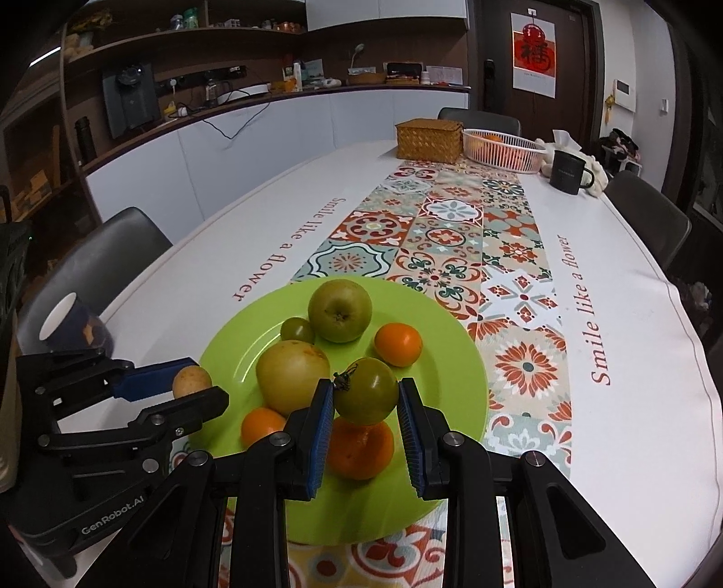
Operator: What's the minimum gripper opening that fits around the green tomato seen at (367, 396)?
Robot: ~2.6 centimeters
Operator: the depth at the green plate seen at (457, 357)?
Robot: ~19.2 centimeters
Operator: Camera distance of the green tomato seen at (367, 396)?
Robot: ~10.6 centimeters
Operator: Tell me how far into the scene the orange seen at (361, 447) sits, measured from the camera.
Robot: ~13.1 centimeters
